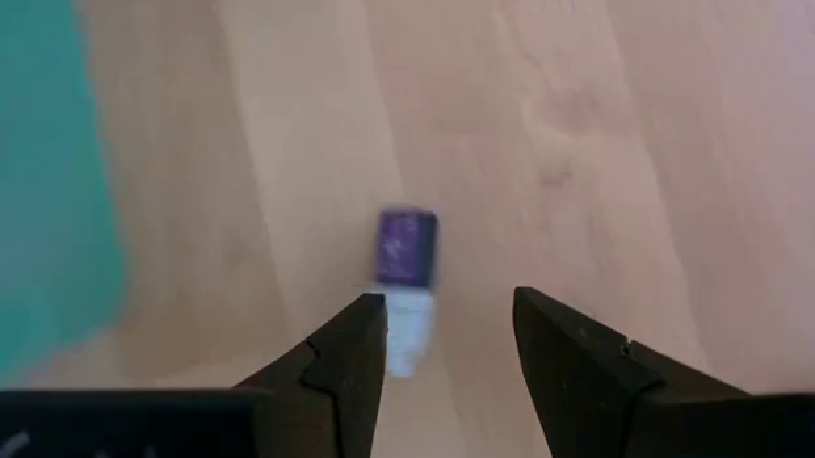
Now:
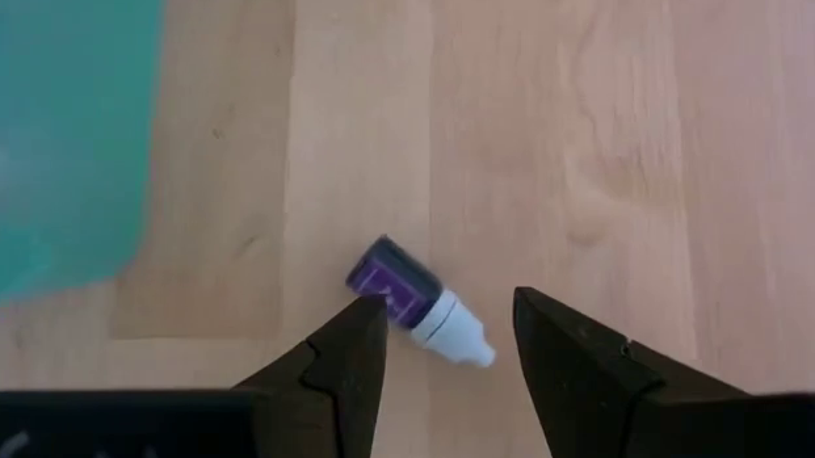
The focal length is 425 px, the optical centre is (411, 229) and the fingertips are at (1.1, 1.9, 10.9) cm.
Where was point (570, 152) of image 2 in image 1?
[523, 99]
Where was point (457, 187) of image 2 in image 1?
[423, 155]
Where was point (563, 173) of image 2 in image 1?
[522, 123]
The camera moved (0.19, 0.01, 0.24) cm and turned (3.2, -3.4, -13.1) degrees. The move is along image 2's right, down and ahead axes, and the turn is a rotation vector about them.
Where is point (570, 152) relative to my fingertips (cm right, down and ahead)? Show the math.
Match in image 1: (523, 99)
Lens distortion: small
Corrected for the turn = (523, 99) rotated by (-3.2, 3.4, 13.1) degrees = (573, 154)
Parallax in x = 573 − 570 = 3 px, too small to triangulate
Depth ≈ 15.3 cm
Right of the camera = (x − centre x) × depth ÷ focal length = (570 − 411) × 15.3 ÷ 425 = 5.7 cm
Down from the camera = (y − centre y) × depth ÷ focal length = (152 − 229) × 15.3 ÷ 425 = -2.8 cm
Offset = (right, down, depth) − fingertips = (5.7, -2.8, 15.3) − (1.1, 1.9, 10.9) = (4.6, -4.7, 4.4) cm
Between the fingers? no
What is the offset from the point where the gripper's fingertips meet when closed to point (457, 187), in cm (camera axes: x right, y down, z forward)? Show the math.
Match in image 1: (423, 155)
Lens distortion: small
Corrected for the turn = (423, 155) rotated by (-3.2, 3.4, 13.1) degrees = (462, 186)
Parallax in x = 462 − 457 = 5 px, too small to triangulate
Depth ≈ 14.4 cm
Right of the camera = (x − centre x) × depth ÷ focal length = (457 − 411) × 14.4 ÷ 425 = 1.6 cm
Down from the camera = (y − centre y) × depth ÷ focal length = (187 − 229) × 14.4 ÷ 425 = -1.4 cm
Offset = (right, down, depth) − fingertips = (1.6, -1.4, 14.4) − (1.1, 1.9, 10.9) = (0.5, -3.3, 3.5) cm
Between the fingers? no
